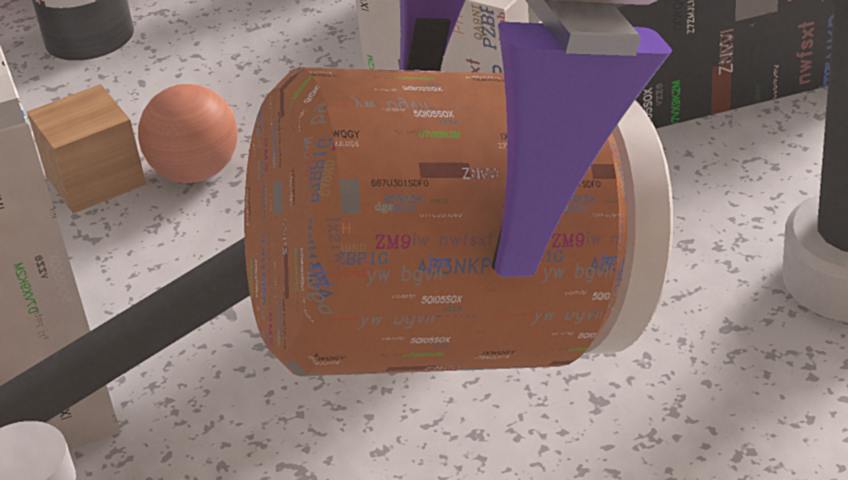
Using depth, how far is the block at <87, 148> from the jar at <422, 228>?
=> approx. 51.4 cm
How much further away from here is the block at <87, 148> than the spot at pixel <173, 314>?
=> approx. 25.3 cm
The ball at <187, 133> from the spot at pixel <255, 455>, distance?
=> approx. 21.7 cm
